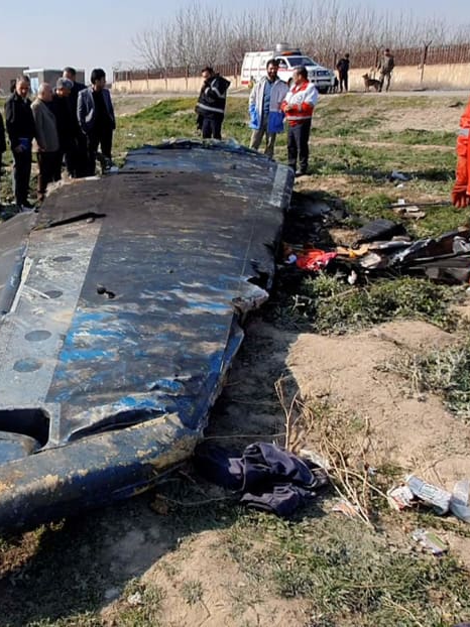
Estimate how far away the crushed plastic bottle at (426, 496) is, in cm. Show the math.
Edges: (405, 480), (450, 506)
True span: about 21.6 cm
Span in pixels = sqrt((450 - 405)^2 + (506 - 480)^2) = 52 px
Focal length: about 610 px
Distance from the camera = focal length * true span / span in pixels = 610 * 21.6 / 52 = 253.4 cm
